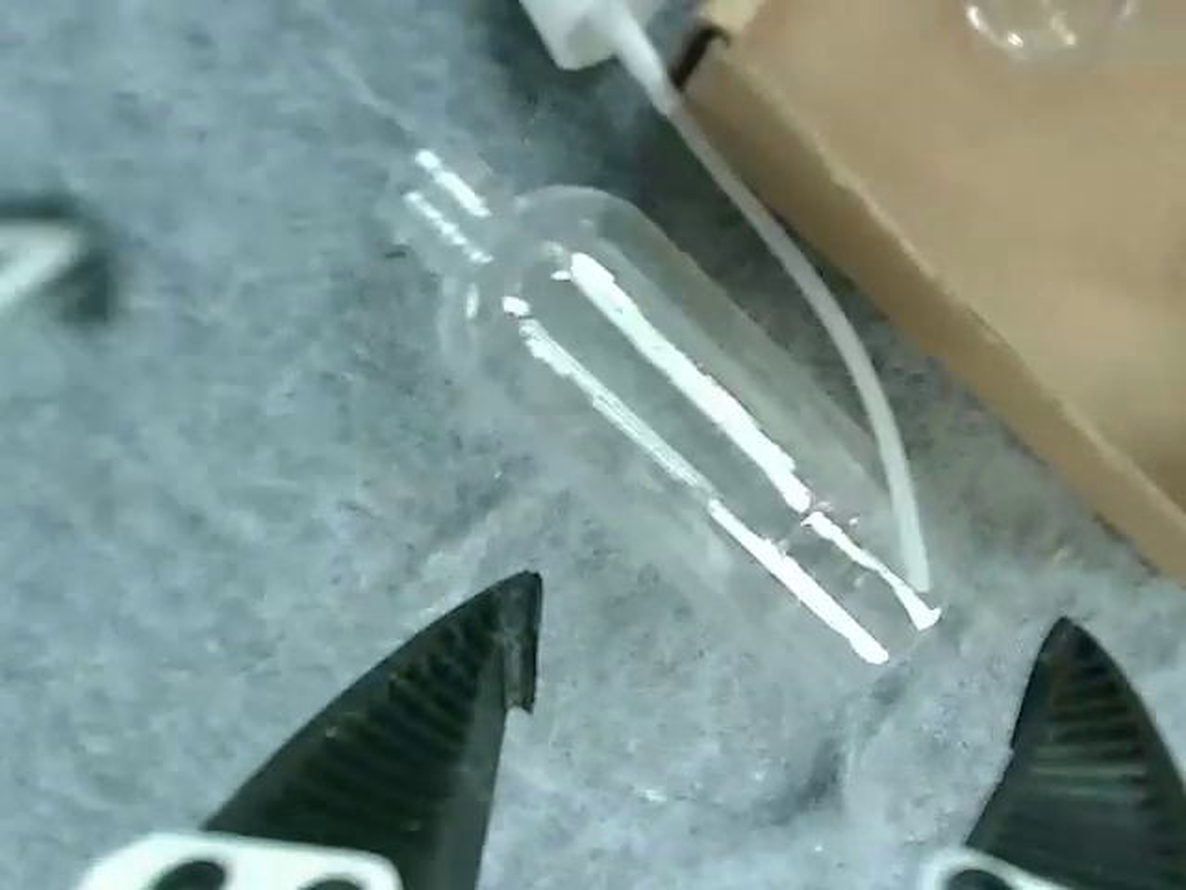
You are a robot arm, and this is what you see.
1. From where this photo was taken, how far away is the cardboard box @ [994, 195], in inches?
Roughly 6.4 in.
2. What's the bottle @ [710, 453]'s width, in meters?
About 0.047 m across.
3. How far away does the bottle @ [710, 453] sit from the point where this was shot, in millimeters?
Depth: 165 mm.
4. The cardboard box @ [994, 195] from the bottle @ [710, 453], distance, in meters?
My estimate is 0.074 m.
